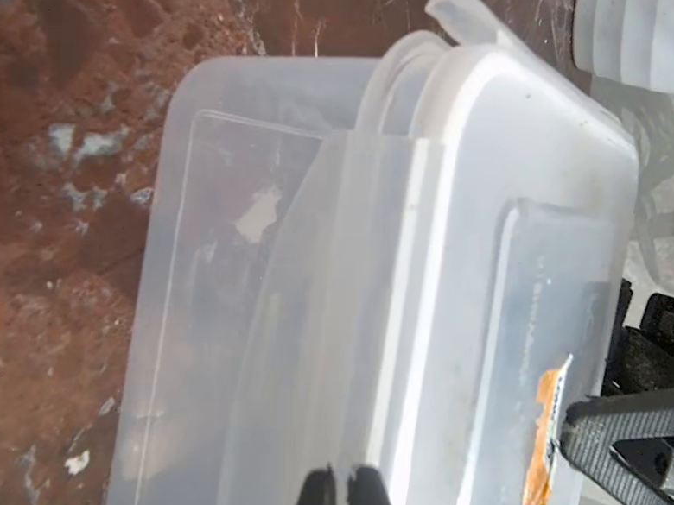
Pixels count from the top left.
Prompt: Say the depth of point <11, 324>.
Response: It's roughly 4.9 in from the lens.

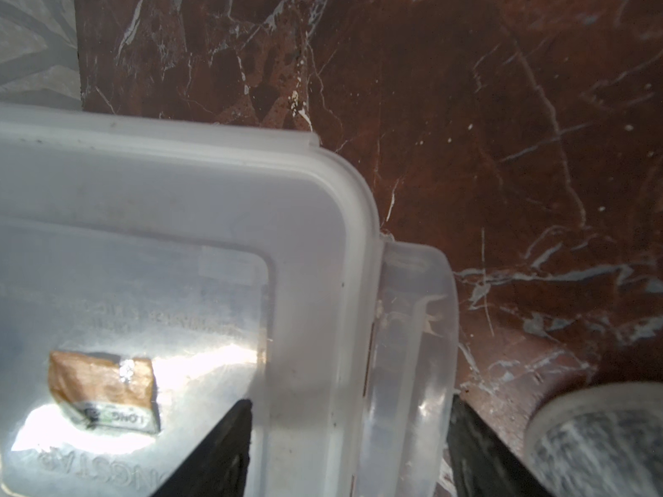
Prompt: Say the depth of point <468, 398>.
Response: It's roughly 5.1 in from the lens.

